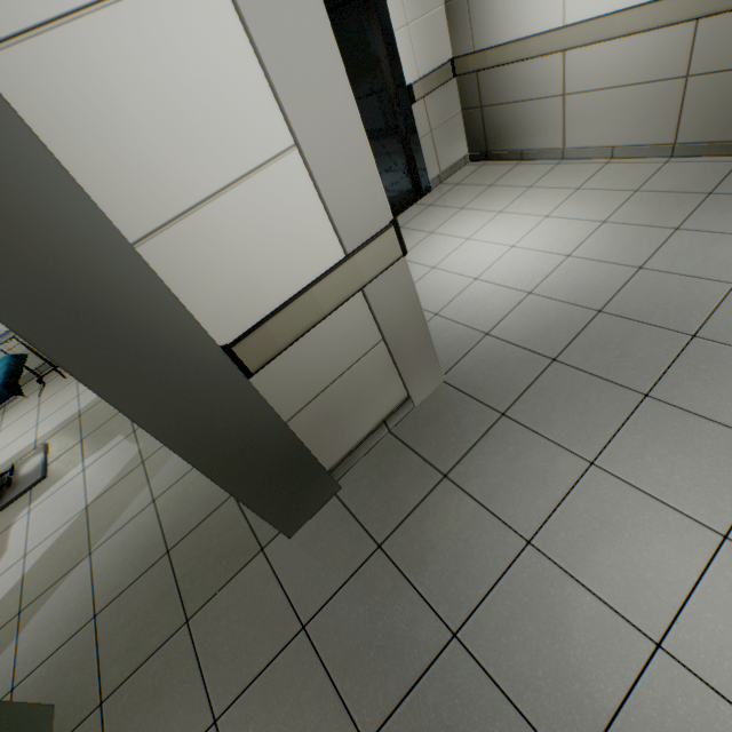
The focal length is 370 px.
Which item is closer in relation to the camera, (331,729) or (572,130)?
(331,729)

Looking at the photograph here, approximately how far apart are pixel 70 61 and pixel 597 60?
4.11 m

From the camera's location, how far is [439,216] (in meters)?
4.13

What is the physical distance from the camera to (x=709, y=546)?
141 cm

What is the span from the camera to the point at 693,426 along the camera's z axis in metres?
1.72

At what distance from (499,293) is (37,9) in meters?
2.72

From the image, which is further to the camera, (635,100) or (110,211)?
(635,100)

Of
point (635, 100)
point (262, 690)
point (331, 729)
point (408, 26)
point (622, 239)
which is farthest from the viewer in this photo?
point (408, 26)

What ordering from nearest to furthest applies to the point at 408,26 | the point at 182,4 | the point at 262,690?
the point at 182,4, the point at 262,690, the point at 408,26

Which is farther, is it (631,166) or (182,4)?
(631,166)

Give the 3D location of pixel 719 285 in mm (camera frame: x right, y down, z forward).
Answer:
(2123, -484, 2195)

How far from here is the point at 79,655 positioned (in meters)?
2.04

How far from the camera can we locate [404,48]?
3.82 meters

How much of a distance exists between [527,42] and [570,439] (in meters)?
3.86

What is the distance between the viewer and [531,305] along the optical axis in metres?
2.65

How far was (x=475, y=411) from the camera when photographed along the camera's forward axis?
2207 mm

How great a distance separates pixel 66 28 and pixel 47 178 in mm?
377

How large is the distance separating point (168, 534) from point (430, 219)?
3.88 metres

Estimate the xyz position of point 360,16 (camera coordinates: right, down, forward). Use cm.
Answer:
(-5, -340, 356)

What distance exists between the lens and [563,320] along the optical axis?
2443mm

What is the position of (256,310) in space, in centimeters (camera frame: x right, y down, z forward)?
(-45, -23, 152)

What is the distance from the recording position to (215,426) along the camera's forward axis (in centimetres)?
152

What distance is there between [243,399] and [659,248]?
9.68ft
